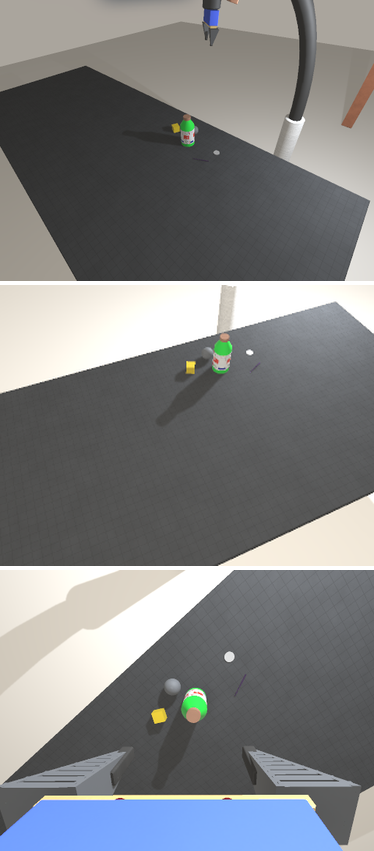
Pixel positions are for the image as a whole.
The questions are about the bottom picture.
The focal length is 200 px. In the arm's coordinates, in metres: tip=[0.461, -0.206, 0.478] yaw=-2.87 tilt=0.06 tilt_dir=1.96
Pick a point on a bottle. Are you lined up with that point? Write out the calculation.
Bottle: at (194, 705)
Going straight down, the gripper lands at: (199, 668)
Offset right in the picture ≈ -0.010 m
Offset up in the picture ≈ -0.063 m
Picture right, in the arm's axes = (cos(yaw), sin(yaw)) = (cos(-2.87), sin(-2.87)) = (-0.963, -0.268)
Picture up, in the arm's axes = (-sin(yaw), cos(yaw)) = (0.268, -0.963)
Move = offset right * picture right + offset up * picture up = -0.010 * (-0.963, -0.268) + (-0.063) * (0.268, -0.963) = (-0.007, 0.063) m
New position = tip + move = (0.461, -0.206) + (-0.007, 0.063) = (0.454, -0.143) m
Distance to move = sqrt((-0.007)^2 + 0.063^2) = 0.063 m
Lined up (within 0.02 m)? 0.063 >= 0.02, so no
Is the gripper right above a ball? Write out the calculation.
Ball: at (172, 686)
Going straight down, the gripper lands at: (199, 668)
Offset right in the picture ≈ -0.066 m
Offset up in the picture ≈ -0.038 m
Picture right, in the arm's axes = (cos(yaw), sin(yaw)) = (cos(-2.87), sin(-2.87)) = (-0.963, -0.268)
Picture up, in the arm's axes = (-sin(yaw), cos(yaw)) = (0.268, -0.963)
Move = offset right * picture right + offset up * picture up = -0.066 * (-0.963, -0.268) + (-0.038) * (0.268, -0.963) = (0.053, 0.054) m
New position = tip + move = (0.461, -0.206) + (0.053, 0.054) = (0.514, -0.152) m
Distance to move = sqrt(0.053^2 + 0.054^2) = 0.076 m
Lined up (within 0.02 m)? 0.076 >= 0.02, so no
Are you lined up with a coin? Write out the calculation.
Coin: at (229, 657)
Going straight down, the gripper lands at: (199, 668)
Offset right in the picture ≈ 0.077 m
Offset up in the picture ≈ 0.028 m
Picture right, in the arm's axes = (cos(yaw), sin(yaw)) = (cos(-2.87), sin(-2.87)) = (-0.963, -0.268)
Picture up, in the arm's axes = (-sin(yaw), cos(yaw)) = (0.268, -0.963)
Move = offset right * picture right + offset up * picture up = 0.077 * (-0.963, -0.268) + 0.028 * (0.268, -0.963) = (-0.067, -0.048) m
New position = tip + move = (0.461, -0.206) + (-0.067, -0.048) = (0.394, -0.254) m
Distance to move = sqrt((-0.067)^2 + (-0.048)^2) = 0.082 m
Lined up (within 0.02 m)? 0.082 >= 0.02, so no
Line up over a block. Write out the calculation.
Block: at (159, 715)
Going straight down, the gripper lands at: (199, 668)
Offset right in the picture ≈ -0.108 m
Offset up in the picture ≈ -0.117 m
Picture right, in the arm's axes = (cos(yaw), sin(yaw)) = (cos(-2.87), sin(-2.87)) = (-0.963, -0.268)
Picture up, in the arm's axes = (-sin(yaw), cos(yaw)) = (0.268, -0.963)
Move = offset right * picture right + offset up * picture up = -0.108 * (-0.963, -0.268) + (-0.117) * (0.268, -0.963) = (0.073, 0.142) m
New position = tip + move = (0.461, -0.206) + (0.073, 0.142) = (0.534, -0.064) m
Distance to move = sqrt(0.073^2 + 0.142^2) = 0.160 m
Lined up to begin with (within 0.02 m)? 0.160 >= 0.02, so no
